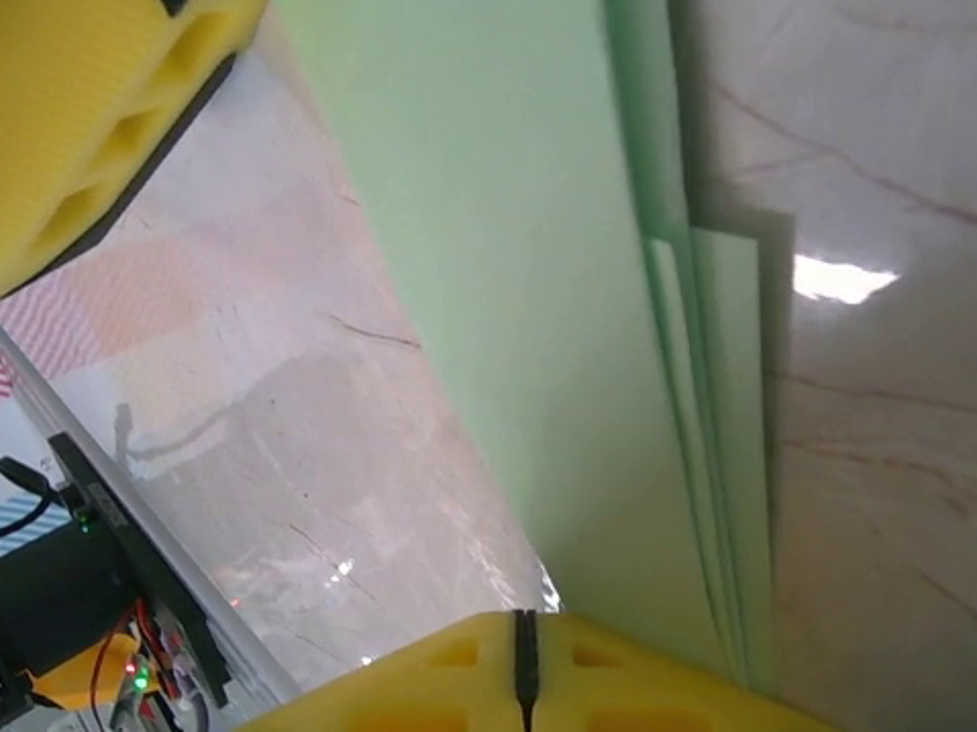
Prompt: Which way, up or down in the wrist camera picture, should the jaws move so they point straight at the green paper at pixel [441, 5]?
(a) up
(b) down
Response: a

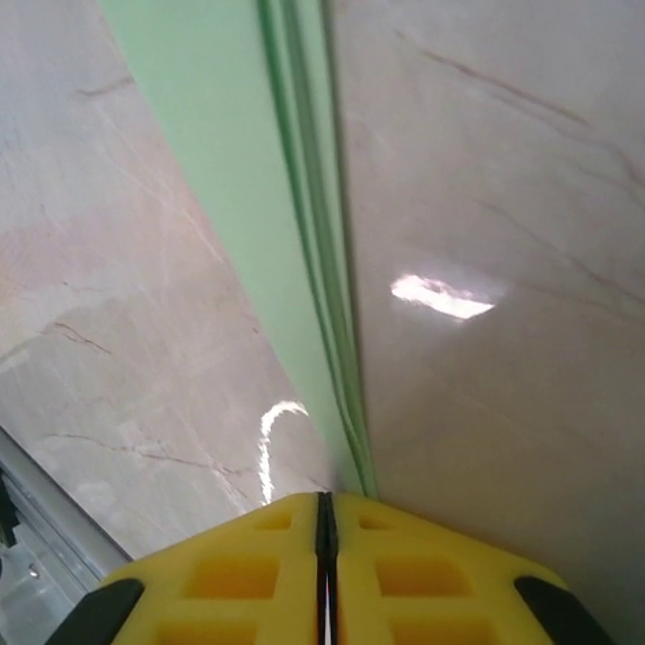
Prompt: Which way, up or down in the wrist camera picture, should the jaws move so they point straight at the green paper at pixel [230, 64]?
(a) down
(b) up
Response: b

